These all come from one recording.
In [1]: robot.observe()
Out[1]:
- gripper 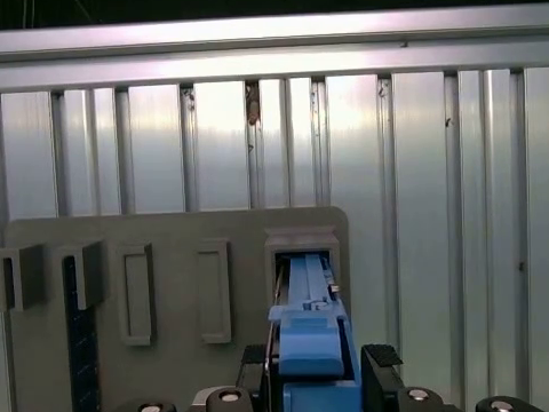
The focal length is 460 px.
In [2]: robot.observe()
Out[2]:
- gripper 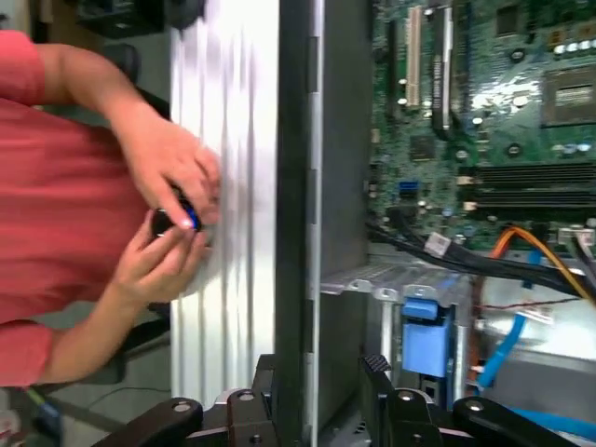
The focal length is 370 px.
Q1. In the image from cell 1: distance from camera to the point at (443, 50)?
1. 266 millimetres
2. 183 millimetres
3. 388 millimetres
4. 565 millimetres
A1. 1

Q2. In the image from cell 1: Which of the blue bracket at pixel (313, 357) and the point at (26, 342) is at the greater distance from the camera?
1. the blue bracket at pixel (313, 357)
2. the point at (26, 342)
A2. 2

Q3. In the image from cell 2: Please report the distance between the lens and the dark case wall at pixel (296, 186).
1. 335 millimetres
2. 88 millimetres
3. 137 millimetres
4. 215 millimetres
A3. 4

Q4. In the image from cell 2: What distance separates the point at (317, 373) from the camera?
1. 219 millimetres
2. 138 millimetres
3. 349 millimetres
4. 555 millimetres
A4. 1

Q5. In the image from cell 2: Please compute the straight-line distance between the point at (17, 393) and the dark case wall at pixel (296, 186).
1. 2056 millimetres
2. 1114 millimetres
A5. 2

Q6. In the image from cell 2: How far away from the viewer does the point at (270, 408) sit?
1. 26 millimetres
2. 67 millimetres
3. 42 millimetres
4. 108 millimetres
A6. 4

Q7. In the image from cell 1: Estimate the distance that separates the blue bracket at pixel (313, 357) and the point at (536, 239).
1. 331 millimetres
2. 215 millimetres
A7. 2

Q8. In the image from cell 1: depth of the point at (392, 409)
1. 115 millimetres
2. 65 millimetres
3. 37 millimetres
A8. 1

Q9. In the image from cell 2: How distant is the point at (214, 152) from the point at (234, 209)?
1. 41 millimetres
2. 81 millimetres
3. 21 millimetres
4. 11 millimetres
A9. 2

